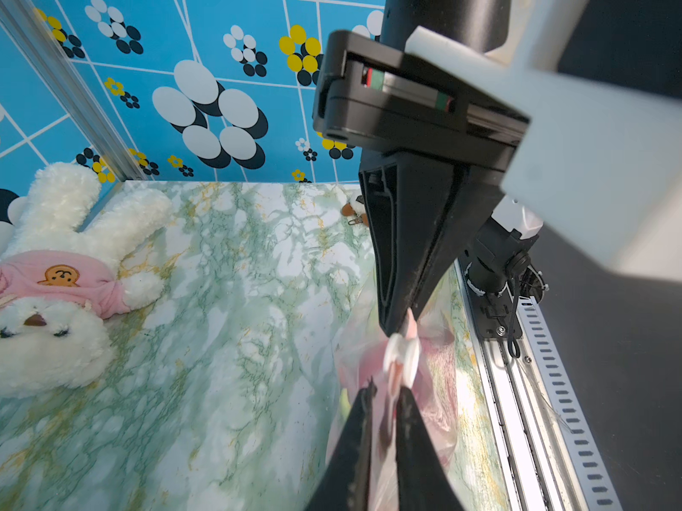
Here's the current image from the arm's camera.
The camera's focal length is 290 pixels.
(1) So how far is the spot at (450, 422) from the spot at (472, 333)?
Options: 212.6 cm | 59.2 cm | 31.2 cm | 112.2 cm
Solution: 31.2 cm
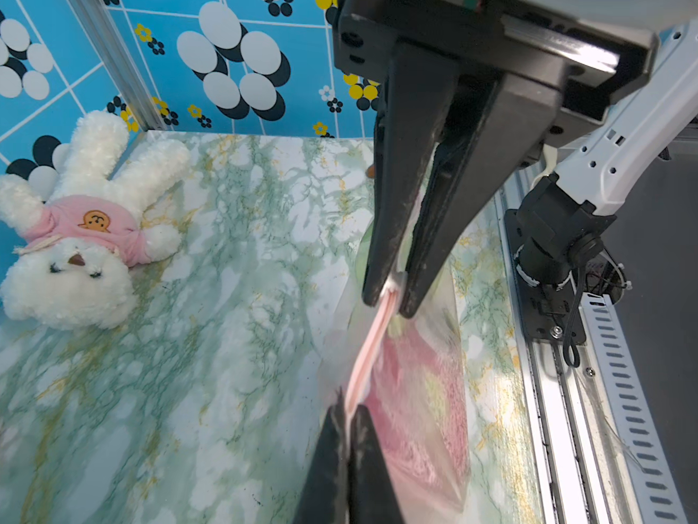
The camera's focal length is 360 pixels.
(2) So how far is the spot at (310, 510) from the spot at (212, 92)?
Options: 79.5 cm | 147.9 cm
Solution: 79.5 cm
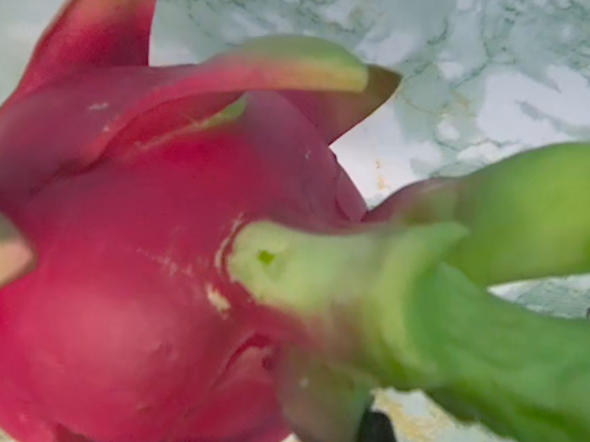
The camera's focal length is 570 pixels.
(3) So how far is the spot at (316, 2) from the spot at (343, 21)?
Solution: 2.0 cm.
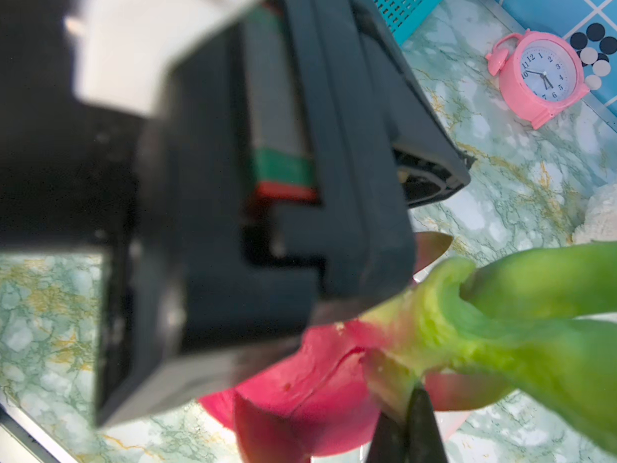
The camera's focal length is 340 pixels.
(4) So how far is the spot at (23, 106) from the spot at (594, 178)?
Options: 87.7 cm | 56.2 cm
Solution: 56.2 cm
